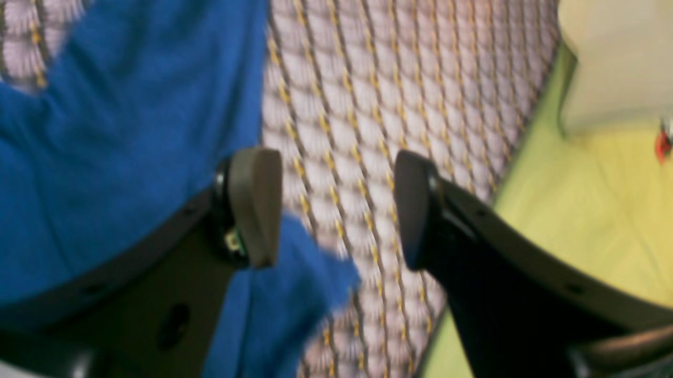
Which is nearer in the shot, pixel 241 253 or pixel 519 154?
pixel 241 253

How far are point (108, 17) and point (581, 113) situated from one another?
46.9 cm

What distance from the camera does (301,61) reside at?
22.0 centimetres

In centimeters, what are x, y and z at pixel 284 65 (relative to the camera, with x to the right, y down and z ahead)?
(-3.9, -9.3, 21.5)

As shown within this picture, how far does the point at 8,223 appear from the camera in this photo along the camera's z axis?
0.489ft

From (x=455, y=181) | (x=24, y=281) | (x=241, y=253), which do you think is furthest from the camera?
(x=455, y=181)

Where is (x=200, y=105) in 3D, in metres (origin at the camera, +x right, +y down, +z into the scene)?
(-0.092, -0.057, 0.194)

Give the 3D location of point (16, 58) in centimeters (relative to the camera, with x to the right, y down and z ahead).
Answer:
(-17.5, -7.2, 15.3)

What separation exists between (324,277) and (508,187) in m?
0.238

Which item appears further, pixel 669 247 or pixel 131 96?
pixel 669 247

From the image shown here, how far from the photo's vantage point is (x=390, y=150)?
25.8 cm

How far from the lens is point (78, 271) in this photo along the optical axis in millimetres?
164

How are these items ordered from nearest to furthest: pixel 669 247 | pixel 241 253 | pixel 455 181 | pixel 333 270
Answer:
pixel 241 253, pixel 333 270, pixel 455 181, pixel 669 247

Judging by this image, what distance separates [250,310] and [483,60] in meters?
0.330

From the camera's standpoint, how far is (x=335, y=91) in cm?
23.3

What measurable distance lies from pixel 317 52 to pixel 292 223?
0.443 feet

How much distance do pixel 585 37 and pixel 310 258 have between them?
0.454 m

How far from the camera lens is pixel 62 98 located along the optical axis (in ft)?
0.529

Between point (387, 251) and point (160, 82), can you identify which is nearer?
point (160, 82)

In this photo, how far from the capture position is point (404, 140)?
264mm

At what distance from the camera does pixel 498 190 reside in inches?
12.76

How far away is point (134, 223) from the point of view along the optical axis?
0.176 meters

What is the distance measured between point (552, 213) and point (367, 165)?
0.284 meters
